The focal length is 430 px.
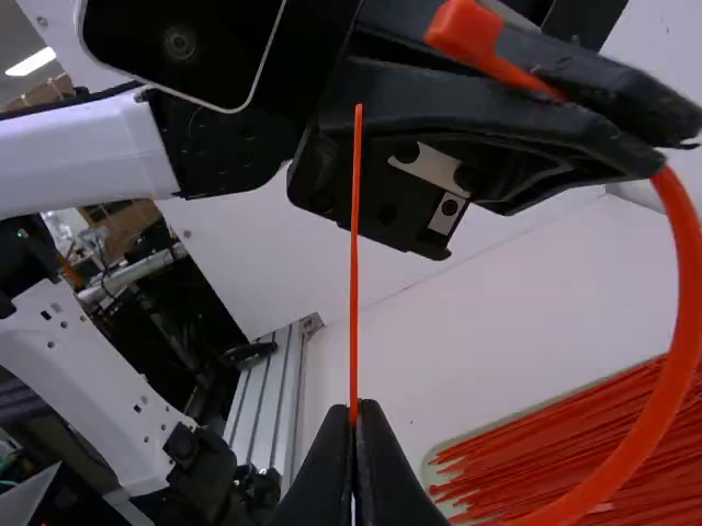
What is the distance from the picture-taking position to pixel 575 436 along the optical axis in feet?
1.43

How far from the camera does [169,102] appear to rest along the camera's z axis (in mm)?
207

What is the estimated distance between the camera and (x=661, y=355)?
0.47 m

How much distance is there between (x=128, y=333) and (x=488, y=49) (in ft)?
7.16

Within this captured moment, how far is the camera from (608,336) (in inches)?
20.92

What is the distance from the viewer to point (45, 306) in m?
0.32

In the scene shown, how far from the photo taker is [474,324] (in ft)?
2.22

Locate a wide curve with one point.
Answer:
[684,285]

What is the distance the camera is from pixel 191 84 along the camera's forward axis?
10.9cm

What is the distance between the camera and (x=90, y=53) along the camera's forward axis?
97mm

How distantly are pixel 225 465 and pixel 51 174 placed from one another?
30.3cm

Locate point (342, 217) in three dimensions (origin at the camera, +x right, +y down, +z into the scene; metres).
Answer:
(-0.003, -0.016, 0.135)

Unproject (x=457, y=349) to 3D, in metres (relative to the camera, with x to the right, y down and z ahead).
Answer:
(0.158, 0.121, 0.644)

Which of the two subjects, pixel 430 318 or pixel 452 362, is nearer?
pixel 452 362

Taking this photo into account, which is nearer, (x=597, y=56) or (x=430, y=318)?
(x=597, y=56)

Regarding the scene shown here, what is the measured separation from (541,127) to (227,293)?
2.769 ft

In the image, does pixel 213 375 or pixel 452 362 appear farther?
pixel 213 375

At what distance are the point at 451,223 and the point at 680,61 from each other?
63.5 cm
